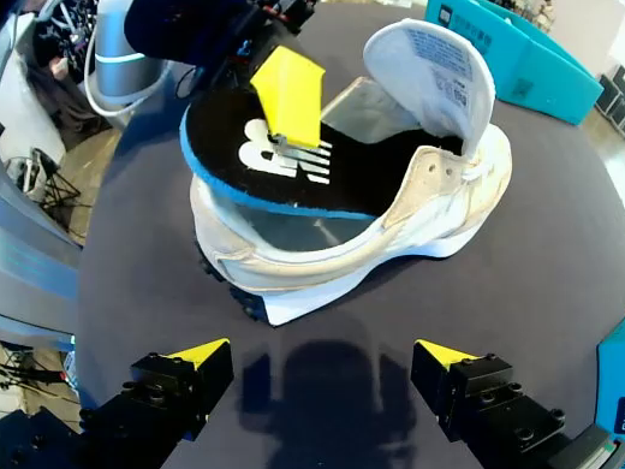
(1) Estimate depth: the raised tongue near <433, 65>. Answer in cm. Format: JSON
Solution: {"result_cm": 9.1}
(2) what is distance of the point at <445, 307> to the camera
Answer in cm. Format: JSON
Solution: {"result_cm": 18.1}
(3) camera to the point at <323, 36> distance pls
Answer in cm. Format: JSON
Solution: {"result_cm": 39.6}
(4) Is the point at <280, 392> at less than 30 cm from the camera? Format: JSON
Solution: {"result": true}
